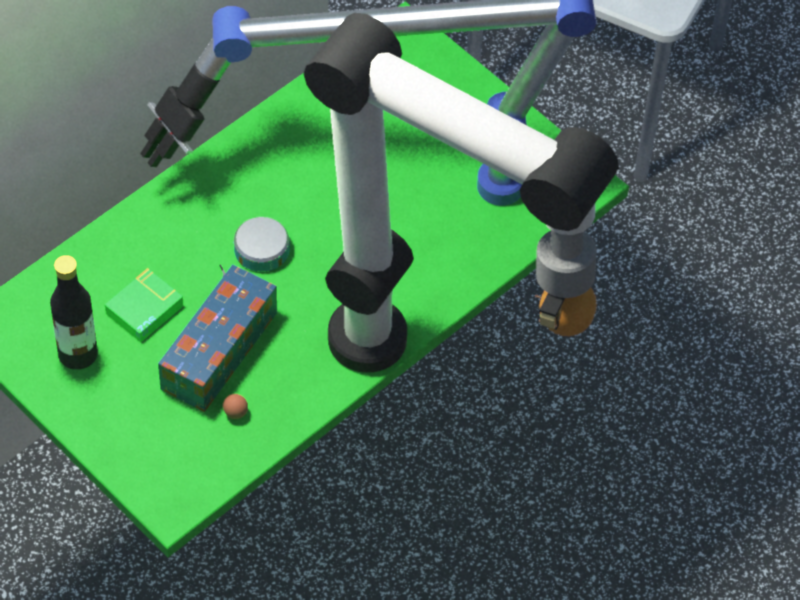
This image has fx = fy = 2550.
Check whether the distance from the camera to the surface at (220, 346) is below 5.2 feet. no
Judging from the image, how far is the can at (261, 244) from the surface at (551, 513)? Round it. 3 feet
So how far away from us is the can at (261, 244) in this picture? Round it. 13 feet
What depth would a depth sensor at the camera report for the box at (144, 305)? Round it. 13 feet
How far does the ball at (235, 406) lie from the point of view of this shot? Round it. 12 feet
Which is more close to camera, the bottle at (72, 318) or the surface at (551, 513)? the bottle at (72, 318)
From this vantage point, how far off is the surface at (188, 124)? Round it. 12 feet
How far is the surface at (270, 300) from where the picture was taken? Round it. 12 feet
